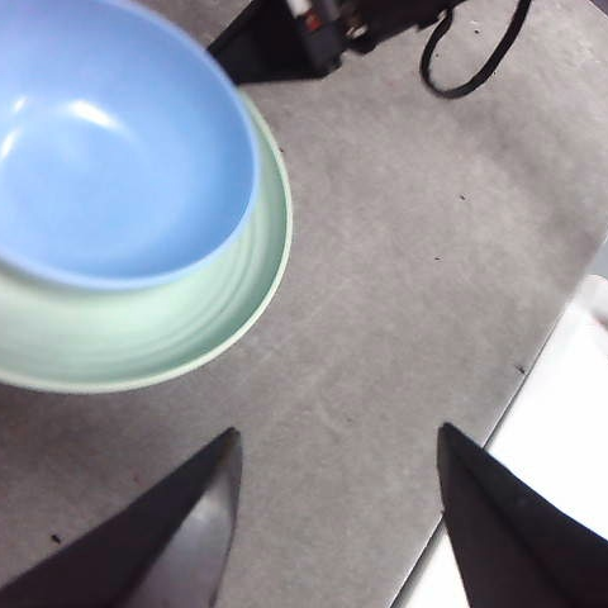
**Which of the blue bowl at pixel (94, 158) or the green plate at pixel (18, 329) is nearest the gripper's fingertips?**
green plate

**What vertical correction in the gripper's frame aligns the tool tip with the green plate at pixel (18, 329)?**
2.7 cm down

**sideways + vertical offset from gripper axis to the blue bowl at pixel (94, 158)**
12.2 cm left, 3.9 cm up

